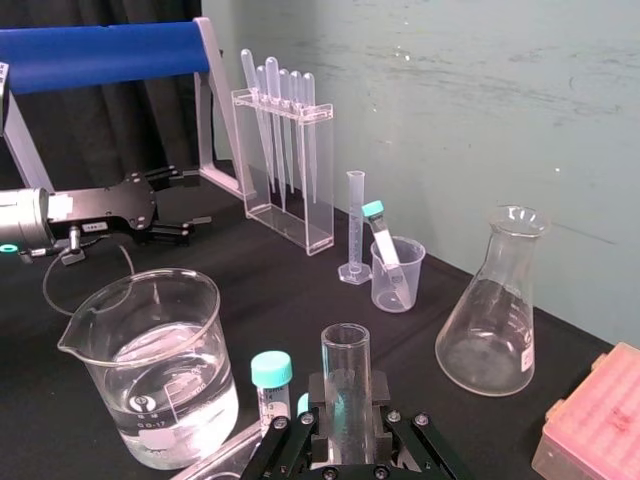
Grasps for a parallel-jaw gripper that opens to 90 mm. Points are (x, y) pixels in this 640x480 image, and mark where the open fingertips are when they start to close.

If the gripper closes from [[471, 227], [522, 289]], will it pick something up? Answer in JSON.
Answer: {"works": true}

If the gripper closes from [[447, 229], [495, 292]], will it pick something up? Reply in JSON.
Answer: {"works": false, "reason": "slips"}

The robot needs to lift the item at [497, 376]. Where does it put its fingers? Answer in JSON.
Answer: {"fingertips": [[464, 250], [554, 272]]}

